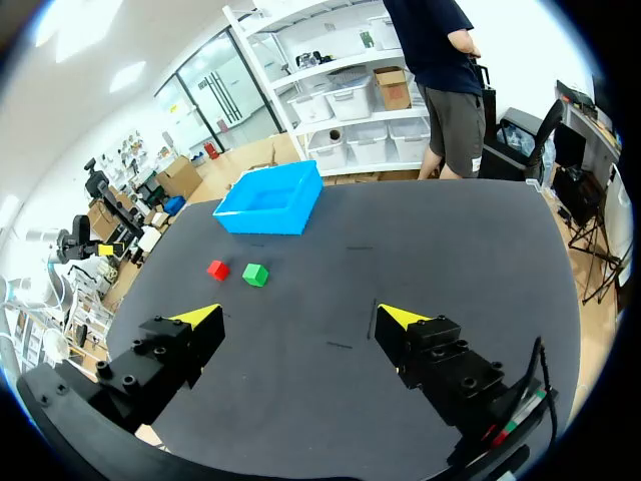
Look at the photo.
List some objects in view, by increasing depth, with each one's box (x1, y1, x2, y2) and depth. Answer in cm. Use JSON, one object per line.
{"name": "green cube", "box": [242, 264, 268, 288], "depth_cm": 35.4}
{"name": "red cube", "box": [207, 261, 230, 282], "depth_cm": 40.8}
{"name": "blue plastic bin", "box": [213, 161, 324, 234], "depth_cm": 53.1}
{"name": "brown cardboard box", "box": [374, 67, 411, 110], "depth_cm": 92.9}
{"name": "white metal shelf", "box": [270, 49, 404, 90], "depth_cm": 94.0}
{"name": "white plastic storage box", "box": [324, 75, 374, 121], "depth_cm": 108.4}
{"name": "white metal shelf", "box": [294, 106, 429, 135], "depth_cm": 113.2}
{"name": "white plastic storage box", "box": [390, 118, 431, 162], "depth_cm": 117.9}
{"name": "white plastic storage box", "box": [287, 86, 334, 123], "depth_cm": 129.8}
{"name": "white plastic storage box", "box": [347, 122, 389, 165], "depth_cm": 133.7}
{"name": "white plastic storage box", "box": [307, 129, 348, 171], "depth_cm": 152.8}
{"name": "blue plastic bin", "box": [164, 196, 186, 216], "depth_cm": 276.0}
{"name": "brown cardboard box", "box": [155, 155, 202, 199], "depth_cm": 286.5}

